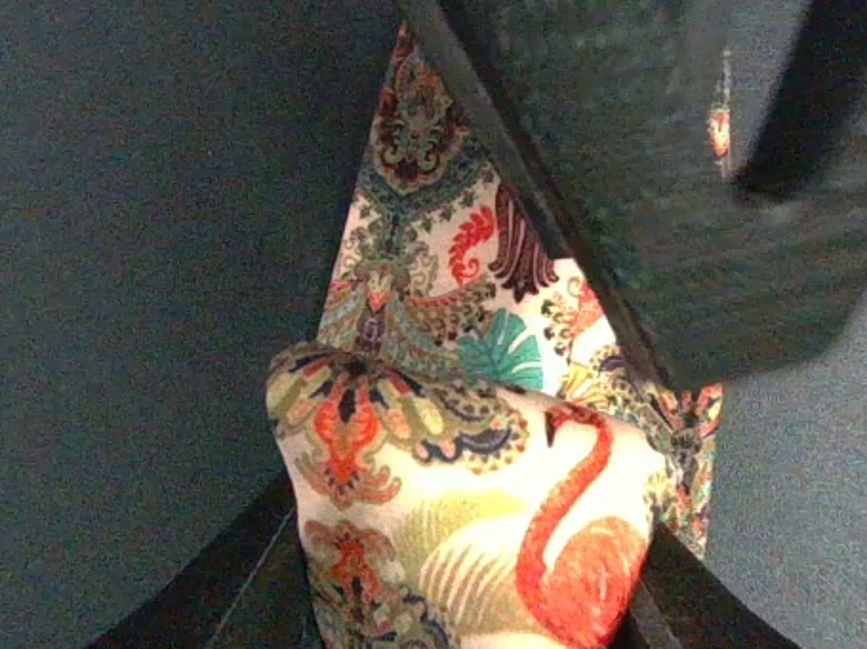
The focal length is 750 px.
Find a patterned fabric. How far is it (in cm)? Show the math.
Location: (475, 562)
Opposite edges: (298, 513), (635, 580)
Size in pixels = √((635 - 298)² + (580 - 513)²) = 344 px
Actual size ≈ 3.2 cm
Distance from the camera = focal length × actual size / size in pixels = 750 × 3.2 / 344 = 7.0 cm
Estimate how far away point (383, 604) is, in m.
0.068
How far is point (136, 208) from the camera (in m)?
0.117
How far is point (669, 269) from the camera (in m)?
0.053
